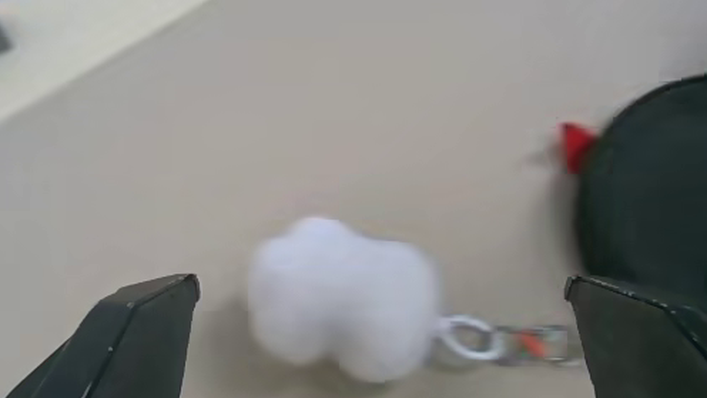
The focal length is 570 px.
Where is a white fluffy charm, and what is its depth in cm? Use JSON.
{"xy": [344, 296], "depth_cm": 19.3}
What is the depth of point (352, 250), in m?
0.200
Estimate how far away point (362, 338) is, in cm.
19.4
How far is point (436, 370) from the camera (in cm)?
19.7
